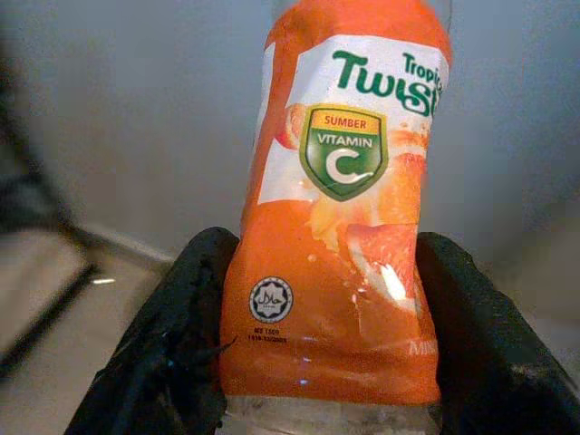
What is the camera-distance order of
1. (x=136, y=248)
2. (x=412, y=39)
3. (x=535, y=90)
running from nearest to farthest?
(x=412, y=39) → (x=535, y=90) → (x=136, y=248)

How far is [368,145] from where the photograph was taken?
0.257 feet

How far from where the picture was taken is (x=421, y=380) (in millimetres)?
65

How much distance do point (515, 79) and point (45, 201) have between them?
38.70 inches

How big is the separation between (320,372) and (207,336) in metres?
0.021

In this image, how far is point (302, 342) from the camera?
66 millimetres

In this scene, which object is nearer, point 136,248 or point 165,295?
point 165,295

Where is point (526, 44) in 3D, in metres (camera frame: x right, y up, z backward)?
(0.190, 0.137, -0.295)

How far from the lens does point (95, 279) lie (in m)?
0.867

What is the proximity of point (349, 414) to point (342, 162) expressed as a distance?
48mm

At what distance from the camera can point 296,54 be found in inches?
3.48

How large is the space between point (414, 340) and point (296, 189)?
1.43 inches

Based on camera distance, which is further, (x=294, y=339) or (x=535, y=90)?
(x=535, y=90)

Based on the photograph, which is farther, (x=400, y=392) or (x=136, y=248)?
(x=136, y=248)

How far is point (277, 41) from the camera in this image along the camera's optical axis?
0.095 metres

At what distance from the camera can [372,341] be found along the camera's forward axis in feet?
0.214

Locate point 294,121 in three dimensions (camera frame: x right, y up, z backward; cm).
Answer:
(0.1, 2.1, -8.2)

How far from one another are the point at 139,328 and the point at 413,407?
0.050m

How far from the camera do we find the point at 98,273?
34.37 inches

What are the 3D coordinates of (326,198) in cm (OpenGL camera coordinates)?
(0.7, 0.3, -7.5)

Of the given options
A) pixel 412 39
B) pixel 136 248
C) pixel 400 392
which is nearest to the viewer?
pixel 400 392

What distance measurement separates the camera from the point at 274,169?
8.1 cm
